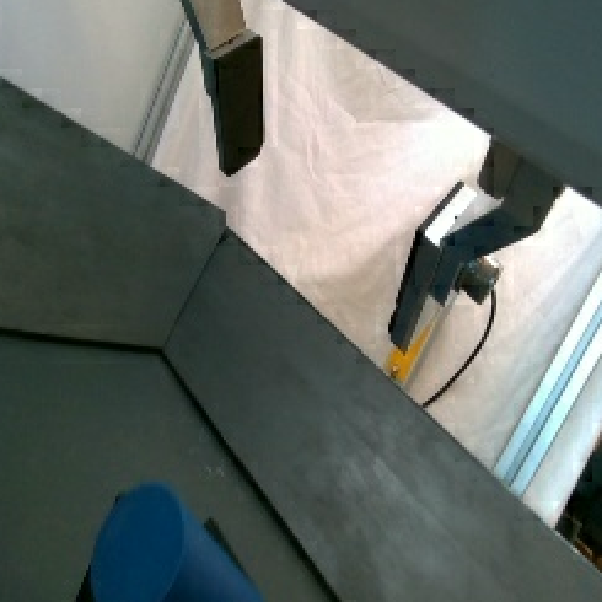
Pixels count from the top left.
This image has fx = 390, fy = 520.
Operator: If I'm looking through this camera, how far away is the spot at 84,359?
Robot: 431 mm
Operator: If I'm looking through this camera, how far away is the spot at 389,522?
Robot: 410 mm
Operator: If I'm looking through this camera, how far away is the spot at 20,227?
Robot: 398 mm
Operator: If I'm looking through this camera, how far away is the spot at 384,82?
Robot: 712 mm
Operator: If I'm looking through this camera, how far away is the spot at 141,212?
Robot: 537 mm
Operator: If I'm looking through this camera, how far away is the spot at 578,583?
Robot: 379 mm
